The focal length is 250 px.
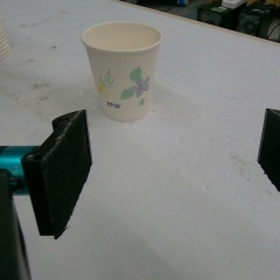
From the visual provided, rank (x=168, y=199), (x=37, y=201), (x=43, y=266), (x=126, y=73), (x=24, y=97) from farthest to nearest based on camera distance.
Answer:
(x=24, y=97) → (x=126, y=73) → (x=168, y=199) → (x=43, y=266) → (x=37, y=201)

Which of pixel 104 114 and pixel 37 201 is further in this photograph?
pixel 104 114

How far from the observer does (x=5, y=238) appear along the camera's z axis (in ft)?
0.171

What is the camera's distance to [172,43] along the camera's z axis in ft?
1.363

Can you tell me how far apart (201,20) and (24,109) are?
1553mm

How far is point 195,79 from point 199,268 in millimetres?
237

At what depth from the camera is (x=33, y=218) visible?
0.611 feet

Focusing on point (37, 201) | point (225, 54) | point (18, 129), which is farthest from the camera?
point (225, 54)

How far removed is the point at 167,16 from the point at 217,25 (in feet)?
3.788

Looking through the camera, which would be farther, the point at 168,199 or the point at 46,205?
the point at 168,199

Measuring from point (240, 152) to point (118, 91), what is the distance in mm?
127

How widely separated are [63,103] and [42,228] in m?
0.231

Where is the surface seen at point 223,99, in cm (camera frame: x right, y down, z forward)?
(9.9, -4.8, 29.4)

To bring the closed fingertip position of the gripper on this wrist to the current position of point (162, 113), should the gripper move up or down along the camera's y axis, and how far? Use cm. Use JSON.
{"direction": "up", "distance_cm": 3.5}

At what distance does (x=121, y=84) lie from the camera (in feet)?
0.758

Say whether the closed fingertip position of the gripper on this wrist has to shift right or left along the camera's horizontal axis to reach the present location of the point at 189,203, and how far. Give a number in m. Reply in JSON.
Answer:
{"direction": "right", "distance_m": 0.023}

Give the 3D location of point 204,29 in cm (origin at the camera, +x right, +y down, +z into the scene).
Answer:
(12.1, -20.5, 46.4)

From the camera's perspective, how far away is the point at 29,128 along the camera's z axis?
0.849ft

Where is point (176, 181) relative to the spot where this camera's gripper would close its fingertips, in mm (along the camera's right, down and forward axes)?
(15, 28, 96)

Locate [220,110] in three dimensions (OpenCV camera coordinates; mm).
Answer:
(91, -34, 280)

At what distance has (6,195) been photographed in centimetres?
6.5

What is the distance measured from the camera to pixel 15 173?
8.2cm

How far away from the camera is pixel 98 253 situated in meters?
0.166

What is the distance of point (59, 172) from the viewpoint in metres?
0.082

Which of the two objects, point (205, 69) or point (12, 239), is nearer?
point (12, 239)

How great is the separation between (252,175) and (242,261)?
0.253 ft

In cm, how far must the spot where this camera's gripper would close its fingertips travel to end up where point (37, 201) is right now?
5.9
